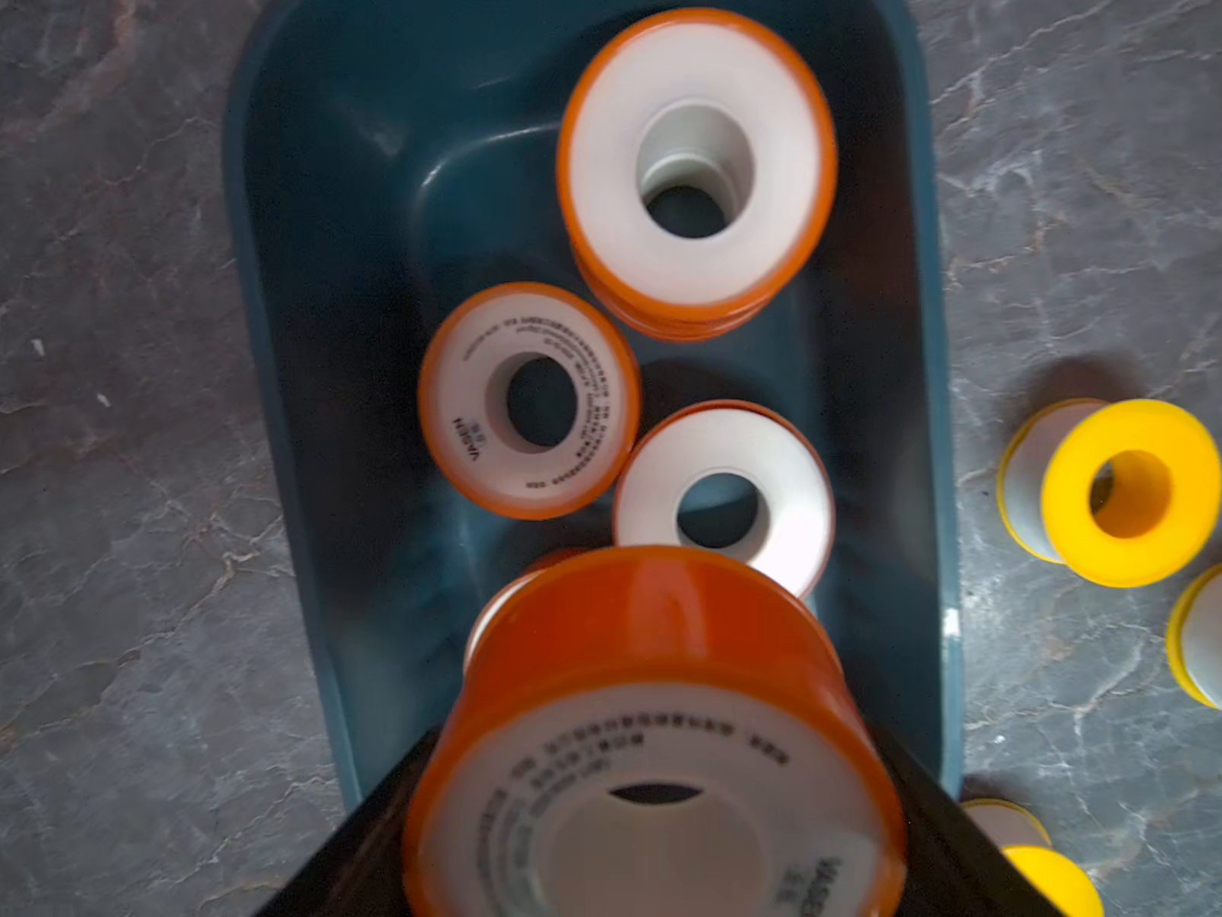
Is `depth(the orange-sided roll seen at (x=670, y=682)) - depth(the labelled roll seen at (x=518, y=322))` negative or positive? Negative.
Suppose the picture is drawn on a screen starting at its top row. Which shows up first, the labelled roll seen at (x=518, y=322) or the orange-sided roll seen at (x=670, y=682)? The labelled roll.
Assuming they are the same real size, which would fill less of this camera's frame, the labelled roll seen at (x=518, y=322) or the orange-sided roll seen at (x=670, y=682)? The labelled roll.
